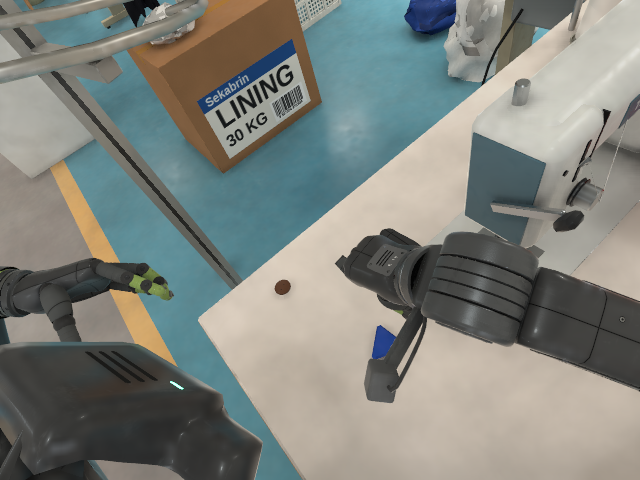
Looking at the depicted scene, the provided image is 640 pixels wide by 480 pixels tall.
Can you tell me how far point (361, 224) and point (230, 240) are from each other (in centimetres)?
120.0

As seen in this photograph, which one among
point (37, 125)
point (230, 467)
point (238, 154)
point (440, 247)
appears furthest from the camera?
point (37, 125)

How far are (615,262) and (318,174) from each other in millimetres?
1458

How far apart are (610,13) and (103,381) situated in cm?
60.9

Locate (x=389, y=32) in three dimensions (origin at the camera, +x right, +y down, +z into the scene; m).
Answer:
(0.458, -1.369, 2.488)

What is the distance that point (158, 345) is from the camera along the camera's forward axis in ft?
4.997

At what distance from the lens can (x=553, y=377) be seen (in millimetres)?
459

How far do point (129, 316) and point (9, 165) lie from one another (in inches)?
76.56

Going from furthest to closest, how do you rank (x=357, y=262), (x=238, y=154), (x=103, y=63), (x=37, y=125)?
(x=37, y=125) → (x=238, y=154) → (x=103, y=63) → (x=357, y=262)

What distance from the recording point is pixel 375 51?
239.6 centimetres

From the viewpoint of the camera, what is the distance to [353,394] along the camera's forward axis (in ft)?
1.651

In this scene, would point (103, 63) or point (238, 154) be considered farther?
point (238, 154)

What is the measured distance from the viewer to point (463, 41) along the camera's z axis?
187.0 centimetres

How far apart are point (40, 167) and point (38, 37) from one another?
7.812 feet

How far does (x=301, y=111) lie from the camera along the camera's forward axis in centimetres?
215.7

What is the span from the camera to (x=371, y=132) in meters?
1.958

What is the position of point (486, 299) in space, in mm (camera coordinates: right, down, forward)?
(112, 40, 253)

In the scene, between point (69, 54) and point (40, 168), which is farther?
point (40, 168)

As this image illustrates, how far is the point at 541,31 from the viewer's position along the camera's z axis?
82.76 inches

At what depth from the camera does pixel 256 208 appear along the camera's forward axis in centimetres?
184.0

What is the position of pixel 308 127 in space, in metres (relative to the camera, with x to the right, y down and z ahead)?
(-0.064, -0.629, 2.111)

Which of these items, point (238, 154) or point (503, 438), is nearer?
point (503, 438)

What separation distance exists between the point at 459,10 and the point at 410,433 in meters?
2.005
